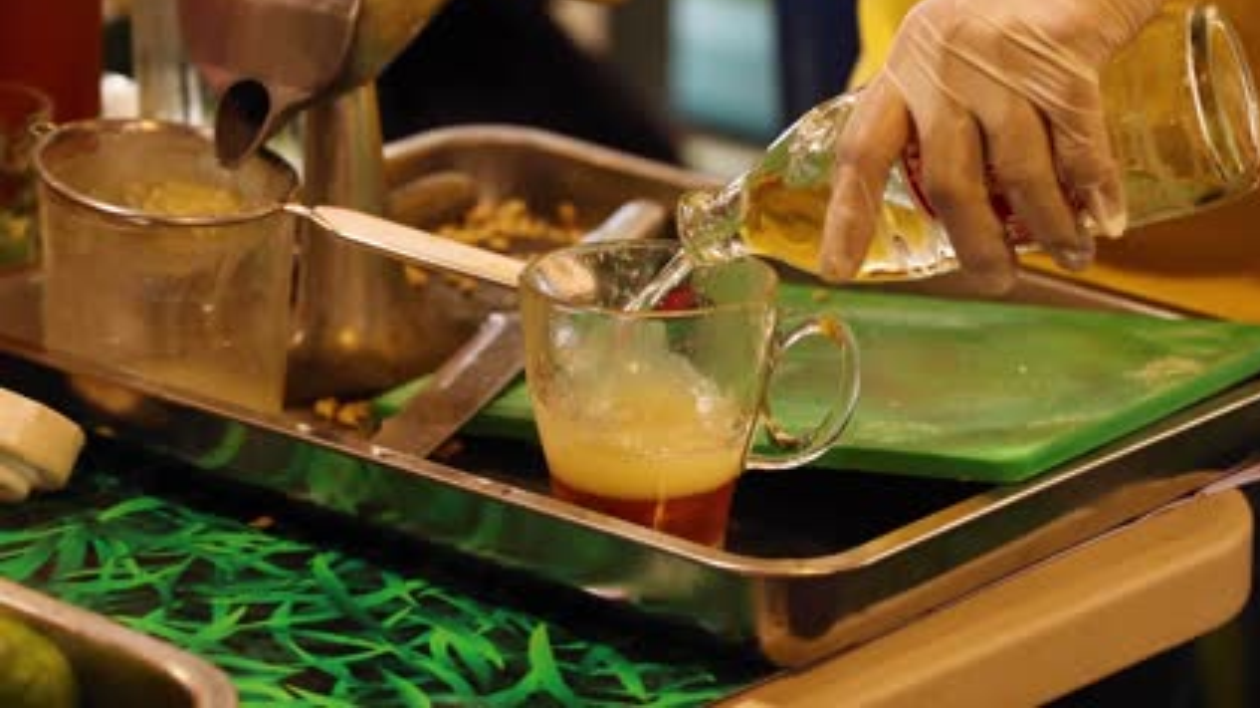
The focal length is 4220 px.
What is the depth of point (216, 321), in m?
1.50
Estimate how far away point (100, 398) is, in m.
1.49
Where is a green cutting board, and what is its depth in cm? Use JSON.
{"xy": [989, 380], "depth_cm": 152.0}
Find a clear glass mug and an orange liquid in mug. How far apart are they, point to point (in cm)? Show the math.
Clear glass mug: pixel (664, 383), depth ≈ 140.9 cm
Orange liquid in mug: pixel (649, 449), depth ≈ 140.4 cm
Difference in the image plane ≈ 2.2 cm
Depth difference = 140.9 - 140.4 = 0.5 cm
Straight-line distance = √(difference in the image plane² + depth difference²) = √(2.2² + 0.5²) = 2.3 cm
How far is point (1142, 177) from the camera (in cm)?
149.9
